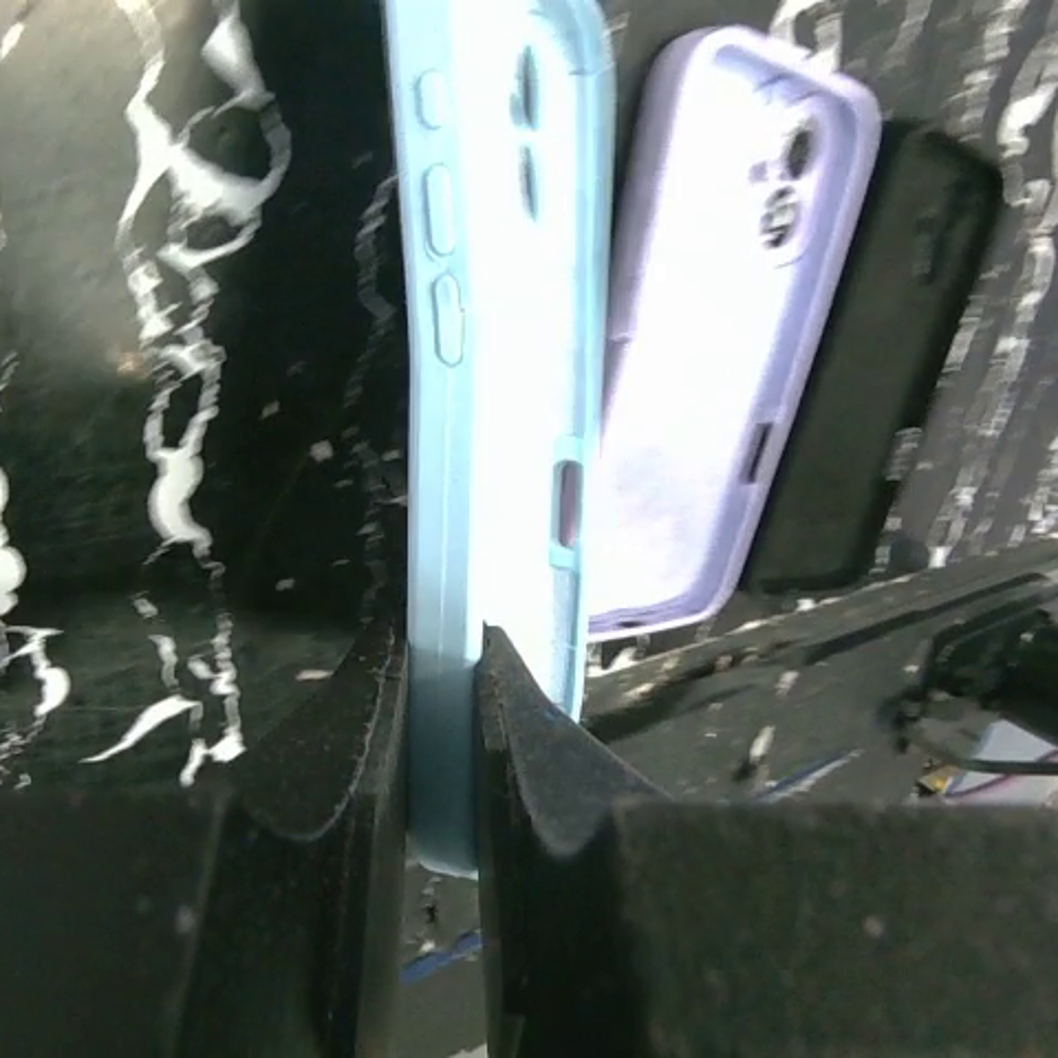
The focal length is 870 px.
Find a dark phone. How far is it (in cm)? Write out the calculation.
Location: (933, 208)
Opposite edges: (809, 588), (951, 139)
Apparent span = √((951 − 809)² + (588 − 139)²) = 471 px
True span ≈ 15.2 cm
Depth = focal length × true span / apparent span = 870 × 15.2 / 471 = 28.1 cm
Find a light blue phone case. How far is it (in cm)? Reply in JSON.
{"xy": [477, 298], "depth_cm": 11.6}
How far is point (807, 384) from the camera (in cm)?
26.3
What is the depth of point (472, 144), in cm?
11.4
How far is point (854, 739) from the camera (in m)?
0.413
